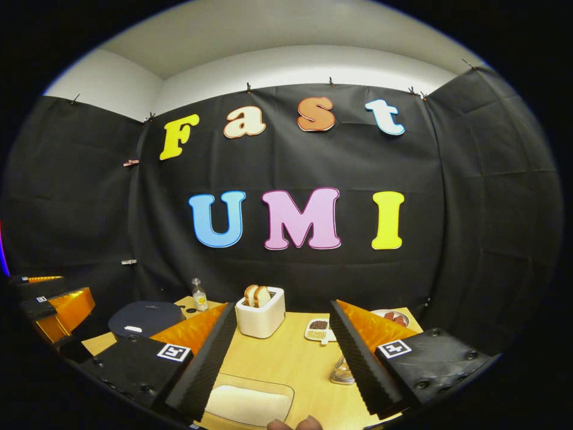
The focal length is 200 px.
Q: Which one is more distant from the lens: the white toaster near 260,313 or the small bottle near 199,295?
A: the small bottle
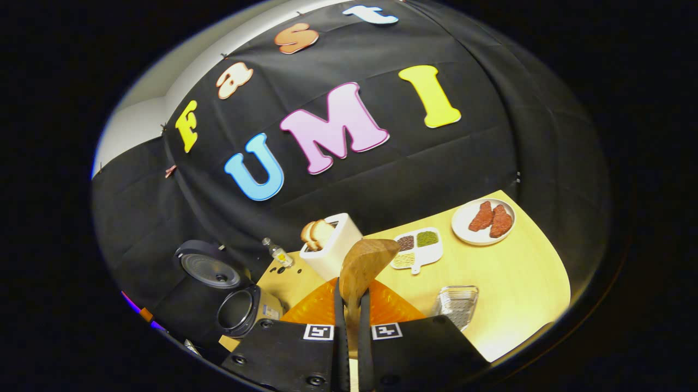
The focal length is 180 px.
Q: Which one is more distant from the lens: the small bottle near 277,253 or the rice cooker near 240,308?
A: the small bottle
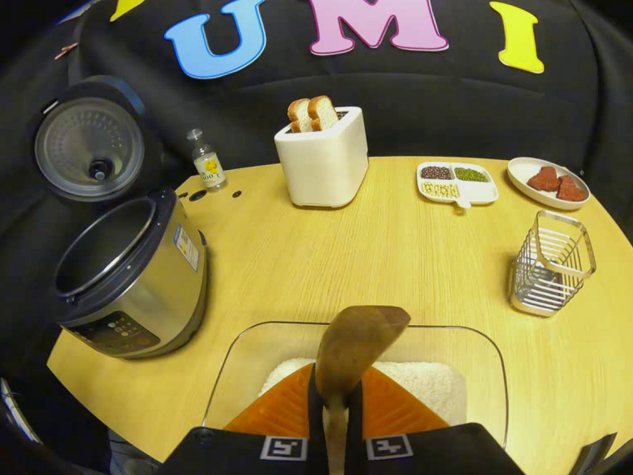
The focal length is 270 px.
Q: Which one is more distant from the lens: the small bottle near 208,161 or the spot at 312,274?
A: the small bottle near 208,161
